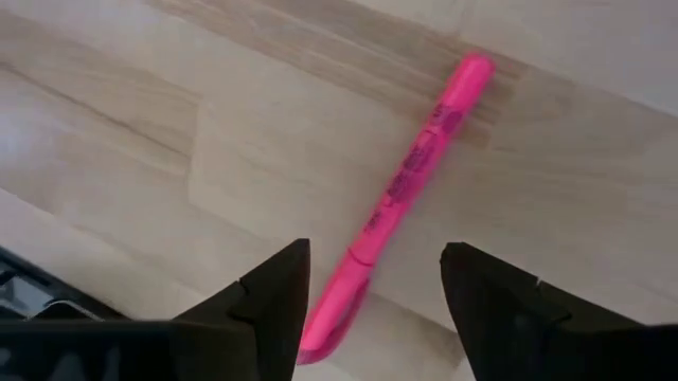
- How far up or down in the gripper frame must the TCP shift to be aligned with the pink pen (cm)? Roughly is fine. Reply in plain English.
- Around 4 centimeters down, I think.
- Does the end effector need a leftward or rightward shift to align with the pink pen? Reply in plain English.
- That's left.
